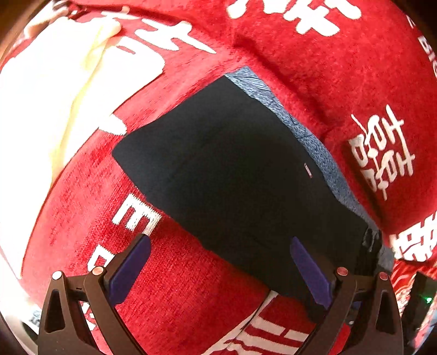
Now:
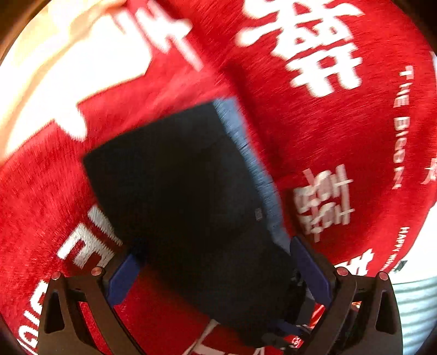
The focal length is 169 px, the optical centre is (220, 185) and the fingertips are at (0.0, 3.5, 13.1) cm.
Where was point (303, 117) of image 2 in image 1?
[325, 62]
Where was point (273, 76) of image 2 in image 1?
[278, 33]
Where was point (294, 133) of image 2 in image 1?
[323, 81]
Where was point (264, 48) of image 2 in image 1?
[256, 11]
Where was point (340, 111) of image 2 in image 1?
[358, 45]
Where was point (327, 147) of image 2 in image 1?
[363, 88]
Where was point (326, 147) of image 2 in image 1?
[362, 88]
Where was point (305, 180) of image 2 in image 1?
[356, 129]
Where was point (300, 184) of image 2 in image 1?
[352, 134]
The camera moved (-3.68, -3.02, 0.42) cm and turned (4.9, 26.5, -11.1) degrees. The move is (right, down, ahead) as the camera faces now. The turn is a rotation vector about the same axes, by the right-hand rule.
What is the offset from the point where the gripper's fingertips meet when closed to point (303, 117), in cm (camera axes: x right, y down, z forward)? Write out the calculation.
Match in image 1: (325, 62)
Lens distortion: too large to triangulate
Estimated depth: about 21.8 cm
Right of the camera: about 12.7 cm
Down from the camera: about -10.2 cm
Offset = (right, down, depth) - fingertips = (12.7, -10.2, 21.8) - (0.0, 3.5, 13.1) = (12.7, -13.7, 8.7) cm
Between the fingers? no
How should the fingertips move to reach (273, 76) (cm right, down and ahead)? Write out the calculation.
Match in image 1: (278, 33)
Lens distortion: too large to triangulate
Estimated depth: about 19.3 cm
Right of the camera: about 7.5 cm
Down from the camera: about -15.4 cm
Offset = (right, down, depth) - fingertips = (7.5, -15.4, 19.3) - (0.0, 3.5, 13.1) = (7.5, -18.9, 6.2) cm
Between the fingers? no
